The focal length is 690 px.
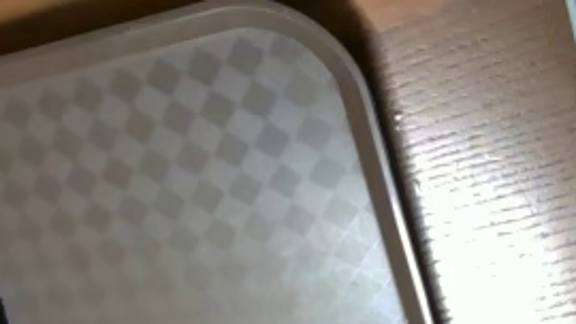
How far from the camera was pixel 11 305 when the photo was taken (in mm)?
345

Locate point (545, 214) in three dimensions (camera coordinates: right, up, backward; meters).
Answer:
(0.099, -0.020, -0.264)

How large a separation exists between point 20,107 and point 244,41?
0.11 m

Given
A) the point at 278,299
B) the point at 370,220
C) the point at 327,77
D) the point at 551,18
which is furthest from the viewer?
the point at 278,299

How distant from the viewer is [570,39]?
0.24m

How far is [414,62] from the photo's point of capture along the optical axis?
253 millimetres

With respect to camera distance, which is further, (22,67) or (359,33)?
(22,67)

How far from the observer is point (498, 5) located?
237 millimetres

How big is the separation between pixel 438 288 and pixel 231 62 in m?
0.12

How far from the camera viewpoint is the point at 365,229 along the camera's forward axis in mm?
283

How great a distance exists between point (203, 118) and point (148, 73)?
0.03 m

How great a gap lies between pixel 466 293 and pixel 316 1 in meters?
0.13

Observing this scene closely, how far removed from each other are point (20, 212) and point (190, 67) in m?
0.11

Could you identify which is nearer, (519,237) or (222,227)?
(519,237)

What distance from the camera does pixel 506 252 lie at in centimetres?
27.5

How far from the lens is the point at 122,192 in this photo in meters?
0.30

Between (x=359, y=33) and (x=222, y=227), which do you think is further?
(x=222, y=227)

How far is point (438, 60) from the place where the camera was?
251mm

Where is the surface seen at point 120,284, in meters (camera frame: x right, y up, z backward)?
(-0.075, -0.054, -0.324)

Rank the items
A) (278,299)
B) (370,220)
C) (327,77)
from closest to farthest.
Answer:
(327,77) < (370,220) < (278,299)

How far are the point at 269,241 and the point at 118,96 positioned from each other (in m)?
0.09

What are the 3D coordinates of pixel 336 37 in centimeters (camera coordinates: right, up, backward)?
(1.8, 4.6, -24.9)

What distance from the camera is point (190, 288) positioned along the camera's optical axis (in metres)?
0.32
